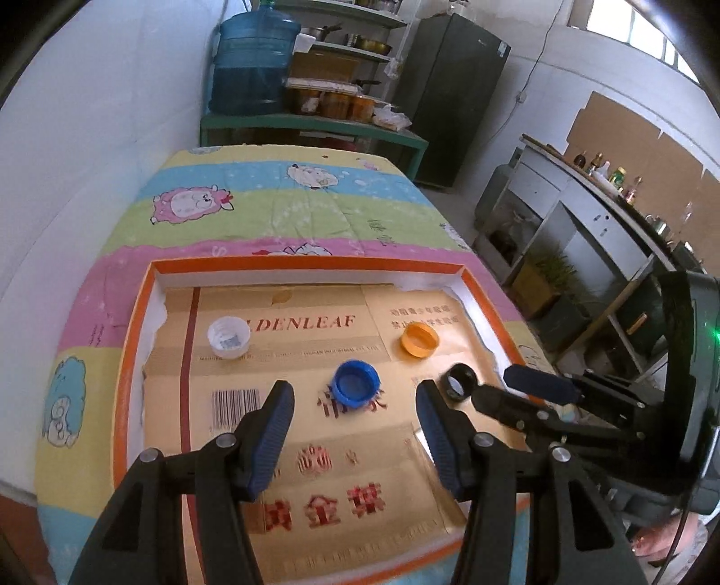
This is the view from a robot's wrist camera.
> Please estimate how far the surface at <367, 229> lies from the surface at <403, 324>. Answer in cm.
Roughly 15 centimeters in a straight line.
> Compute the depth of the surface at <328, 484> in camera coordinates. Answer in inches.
I'd say 6 inches.
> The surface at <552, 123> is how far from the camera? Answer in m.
Roughly 1.18 meters.
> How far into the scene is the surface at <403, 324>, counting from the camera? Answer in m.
The depth is 0.24 meters.
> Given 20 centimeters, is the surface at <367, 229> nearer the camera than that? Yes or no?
No.
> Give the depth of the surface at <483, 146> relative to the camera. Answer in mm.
Estimated at 1785 millimeters.
